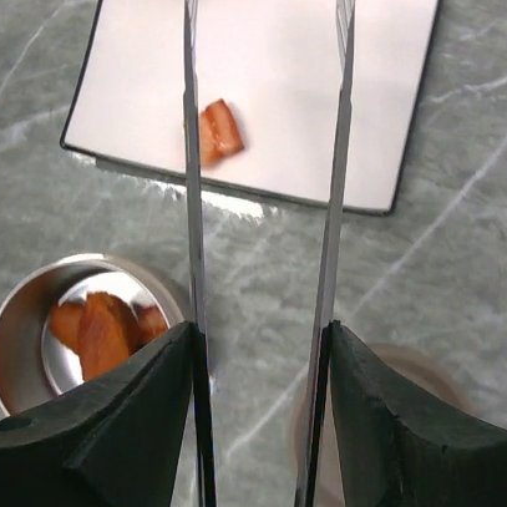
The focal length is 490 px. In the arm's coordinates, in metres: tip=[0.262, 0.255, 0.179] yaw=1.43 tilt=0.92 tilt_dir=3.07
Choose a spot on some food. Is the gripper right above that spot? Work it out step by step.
Food: at (219, 135)
Going straight down, the gripper lands at: (297, 313)
Gap right in the picture ≈ -0.046 m
Gap up in the picture ≈ 0.110 m
Picture right, in the arm's axes = (cos(yaw), sin(yaw)) = (cos(1.43), sin(1.43)) = (0.140, 0.990)
Picture up, in the arm's axes = (-sin(yaw), cos(yaw)) = (-0.990, 0.140)
Move = gap right × picture right + gap up × picture up = -0.046 × (0.140, 0.990) + 0.110 × (-0.990, 0.140) = (-0.115, -0.030) m
New position = tip + move = (0.262, 0.255) + (-0.115, -0.030) = (0.147, 0.225) m
Length of the move = √((-0.115)² + (-0.030)²) = 0.119 m
Lined up (within 0.02 m)? 0.119 ≥ 0.02, so no
